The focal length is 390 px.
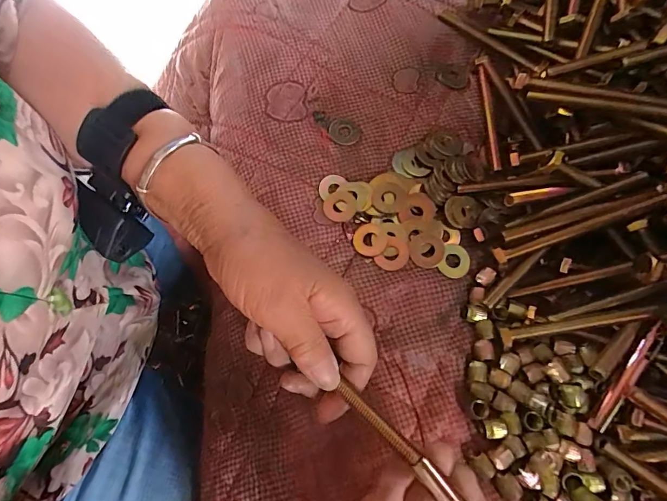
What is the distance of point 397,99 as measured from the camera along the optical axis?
328 mm

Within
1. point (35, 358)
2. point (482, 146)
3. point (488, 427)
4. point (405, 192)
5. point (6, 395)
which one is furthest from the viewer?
point (482, 146)

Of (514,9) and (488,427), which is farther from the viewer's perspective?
(514,9)

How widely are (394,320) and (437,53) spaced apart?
0.765 feet

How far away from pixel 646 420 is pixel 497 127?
0.222 meters

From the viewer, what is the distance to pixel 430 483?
0.611 feet

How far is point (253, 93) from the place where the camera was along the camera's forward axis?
32.0cm

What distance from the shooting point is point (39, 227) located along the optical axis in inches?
7.76

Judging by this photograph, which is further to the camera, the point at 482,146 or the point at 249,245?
the point at 482,146

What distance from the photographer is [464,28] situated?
0.357 metres

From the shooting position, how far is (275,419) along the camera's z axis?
255 mm

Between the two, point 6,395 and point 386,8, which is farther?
point 386,8

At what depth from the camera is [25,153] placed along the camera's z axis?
0.195m

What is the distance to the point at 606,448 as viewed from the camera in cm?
25.2

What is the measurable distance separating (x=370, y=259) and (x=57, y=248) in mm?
197

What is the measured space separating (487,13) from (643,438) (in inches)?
13.42

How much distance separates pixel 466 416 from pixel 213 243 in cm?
19.1

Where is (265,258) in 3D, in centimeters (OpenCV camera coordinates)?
(-3.5, 0.4, 19.6)

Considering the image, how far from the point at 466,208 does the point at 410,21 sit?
183mm

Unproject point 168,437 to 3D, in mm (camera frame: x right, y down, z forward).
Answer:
(-144, 163, 333)

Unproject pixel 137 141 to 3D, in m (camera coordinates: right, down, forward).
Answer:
(-0.114, -0.064, 0.220)

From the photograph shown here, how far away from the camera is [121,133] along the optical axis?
21.8 cm

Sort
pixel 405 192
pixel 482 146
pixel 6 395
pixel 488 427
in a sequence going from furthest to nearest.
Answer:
pixel 482 146
pixel 405 192
pixel 488 427
pixel 6 395
